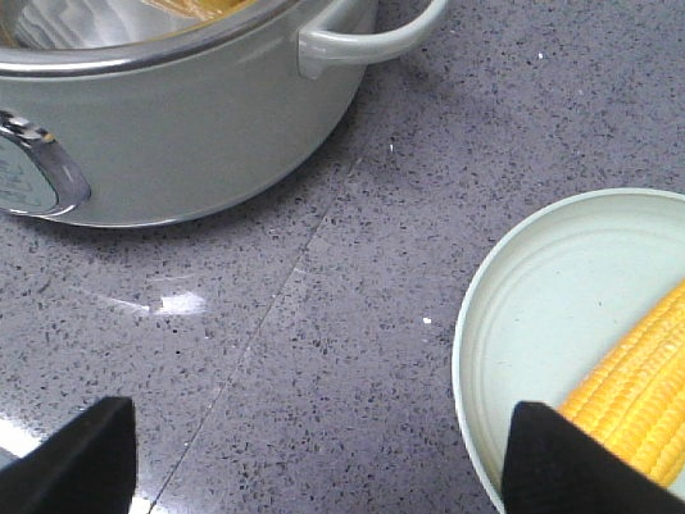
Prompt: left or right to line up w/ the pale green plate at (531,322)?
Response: right

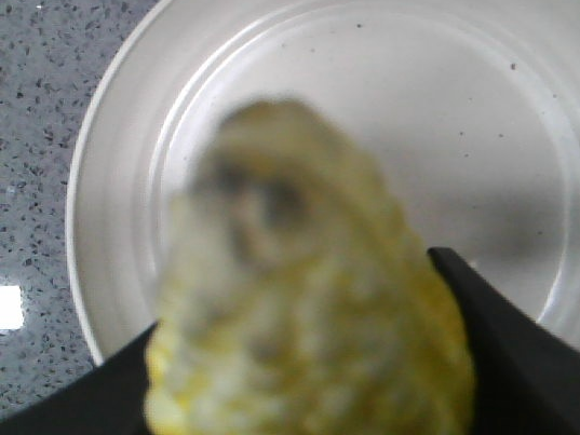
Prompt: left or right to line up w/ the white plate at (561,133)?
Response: right

